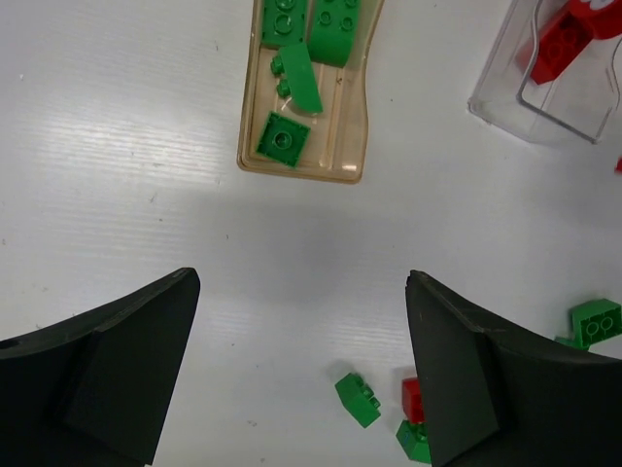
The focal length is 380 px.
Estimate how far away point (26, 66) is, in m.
0.256
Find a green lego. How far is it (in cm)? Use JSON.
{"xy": [357, 398], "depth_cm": 31.8}
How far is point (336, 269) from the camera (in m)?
0.324
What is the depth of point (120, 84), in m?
0.268
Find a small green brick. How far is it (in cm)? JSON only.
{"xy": [597, 318], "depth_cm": 36.3}
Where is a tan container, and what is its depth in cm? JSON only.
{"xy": [333, 155], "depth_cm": 30.6}
